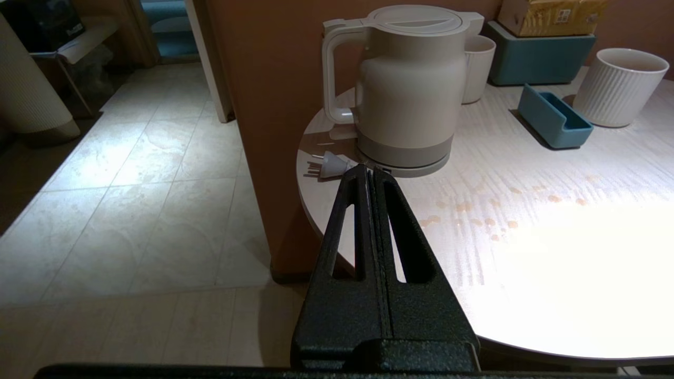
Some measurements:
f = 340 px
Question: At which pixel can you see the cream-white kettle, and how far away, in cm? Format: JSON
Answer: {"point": [408, 90], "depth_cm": 40.2}

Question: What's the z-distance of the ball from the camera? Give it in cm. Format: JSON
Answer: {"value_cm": null}

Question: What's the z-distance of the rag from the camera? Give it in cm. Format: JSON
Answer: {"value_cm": null}

